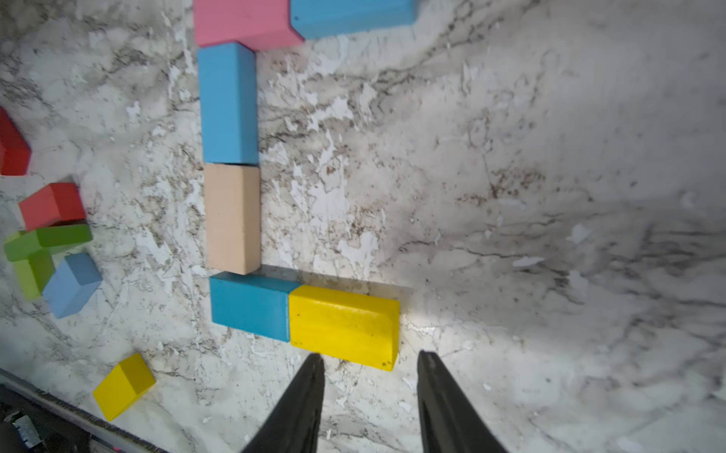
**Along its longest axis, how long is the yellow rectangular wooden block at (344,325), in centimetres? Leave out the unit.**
6.1

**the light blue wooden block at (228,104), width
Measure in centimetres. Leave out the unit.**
3.1

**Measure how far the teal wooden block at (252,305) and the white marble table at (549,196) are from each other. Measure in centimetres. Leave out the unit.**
16.2

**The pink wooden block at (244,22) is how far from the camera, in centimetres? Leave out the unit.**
12.7

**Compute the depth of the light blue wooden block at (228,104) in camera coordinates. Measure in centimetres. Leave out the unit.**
13.8

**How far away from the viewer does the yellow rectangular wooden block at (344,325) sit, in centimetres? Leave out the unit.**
13.2

